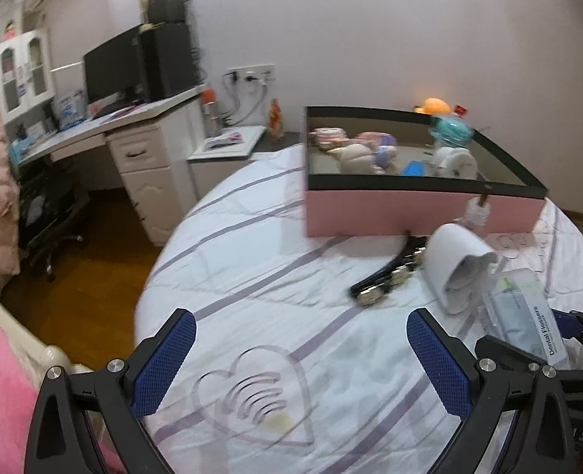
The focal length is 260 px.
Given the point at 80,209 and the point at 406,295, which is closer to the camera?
the point at 406,295

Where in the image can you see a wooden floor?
[77,262]

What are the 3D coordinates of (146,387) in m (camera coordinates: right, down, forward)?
(-0.047, 0.048, 0.062)

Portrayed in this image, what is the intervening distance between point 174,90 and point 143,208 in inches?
22.86

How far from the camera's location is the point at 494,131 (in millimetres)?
1088

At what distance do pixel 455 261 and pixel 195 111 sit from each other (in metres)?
1.271

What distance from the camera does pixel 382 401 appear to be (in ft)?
0.371

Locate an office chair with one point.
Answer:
(48, 212)

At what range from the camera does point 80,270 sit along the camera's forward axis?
1.157 metres

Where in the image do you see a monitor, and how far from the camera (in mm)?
[114,71], 942 mm

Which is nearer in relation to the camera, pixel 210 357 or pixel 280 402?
pixel 280 402

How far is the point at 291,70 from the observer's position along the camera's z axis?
1098 millimetres

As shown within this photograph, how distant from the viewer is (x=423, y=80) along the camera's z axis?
1.019 m

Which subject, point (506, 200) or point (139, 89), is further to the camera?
point (139, 89)

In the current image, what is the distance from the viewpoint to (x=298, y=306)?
0.548 ft

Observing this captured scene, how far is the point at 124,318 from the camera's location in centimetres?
93.6

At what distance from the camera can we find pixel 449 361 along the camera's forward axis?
6.6 centimetres

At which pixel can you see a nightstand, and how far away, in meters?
(226, 146), 1.115 meters

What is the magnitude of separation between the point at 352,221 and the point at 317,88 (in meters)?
1.203

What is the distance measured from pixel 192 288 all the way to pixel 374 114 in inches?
13.94

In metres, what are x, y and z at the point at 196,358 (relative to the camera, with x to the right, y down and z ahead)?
(-0.060, 0.075, 0.139)
